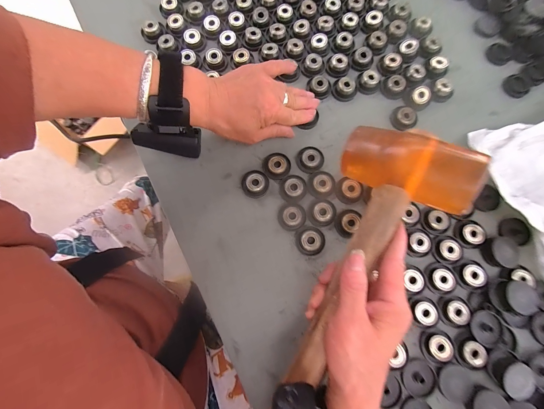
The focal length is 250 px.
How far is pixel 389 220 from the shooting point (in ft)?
0.69

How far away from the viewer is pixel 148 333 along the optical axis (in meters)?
0.26

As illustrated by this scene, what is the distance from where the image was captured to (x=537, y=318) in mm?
266

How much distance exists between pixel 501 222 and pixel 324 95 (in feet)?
0.85

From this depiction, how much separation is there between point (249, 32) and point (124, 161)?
920mm

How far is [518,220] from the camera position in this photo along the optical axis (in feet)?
0.93

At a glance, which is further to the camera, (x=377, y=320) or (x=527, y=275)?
(x=527, y=275)

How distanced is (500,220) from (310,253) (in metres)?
0.23

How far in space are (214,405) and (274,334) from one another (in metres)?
0.13

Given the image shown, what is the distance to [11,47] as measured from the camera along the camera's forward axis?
0.526 ft

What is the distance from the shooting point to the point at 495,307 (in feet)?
0.86

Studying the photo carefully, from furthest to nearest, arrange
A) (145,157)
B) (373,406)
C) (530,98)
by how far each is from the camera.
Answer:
(530,98), (145,157), (373,406)

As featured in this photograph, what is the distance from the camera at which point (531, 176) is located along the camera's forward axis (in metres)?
0.28

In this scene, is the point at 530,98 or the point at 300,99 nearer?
the point at 300,99

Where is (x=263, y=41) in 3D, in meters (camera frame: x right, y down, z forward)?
(-0.012, -0.225, 0.345)

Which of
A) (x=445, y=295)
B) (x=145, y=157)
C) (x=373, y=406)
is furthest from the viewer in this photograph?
(x=145, y=157)

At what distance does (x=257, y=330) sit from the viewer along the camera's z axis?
0.859ft

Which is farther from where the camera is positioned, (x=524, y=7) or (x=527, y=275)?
(x=524, y=7)

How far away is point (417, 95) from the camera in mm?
319

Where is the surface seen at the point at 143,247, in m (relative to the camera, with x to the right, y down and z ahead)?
(-0.235, 0.078, 0.458)

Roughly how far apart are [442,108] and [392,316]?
0.28 meters

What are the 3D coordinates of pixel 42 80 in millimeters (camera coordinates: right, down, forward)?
(-161, -87, 175)

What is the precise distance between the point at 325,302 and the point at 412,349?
12.2cm
